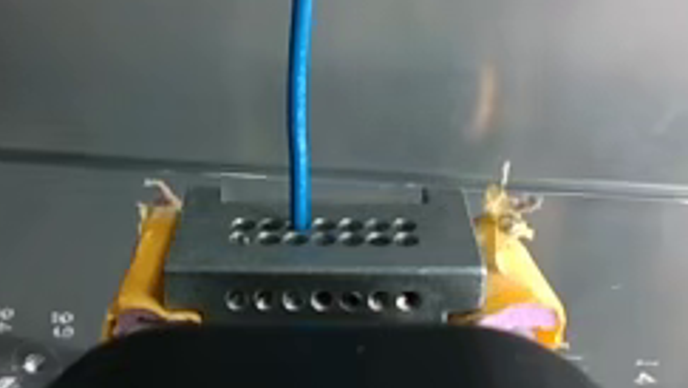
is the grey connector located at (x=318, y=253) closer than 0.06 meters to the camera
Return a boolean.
False

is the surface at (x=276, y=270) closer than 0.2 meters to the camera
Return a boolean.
True

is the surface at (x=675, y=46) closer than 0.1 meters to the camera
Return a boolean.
False

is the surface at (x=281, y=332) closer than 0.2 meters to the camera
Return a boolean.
True

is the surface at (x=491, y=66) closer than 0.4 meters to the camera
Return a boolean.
True

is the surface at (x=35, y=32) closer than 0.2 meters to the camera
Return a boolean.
False

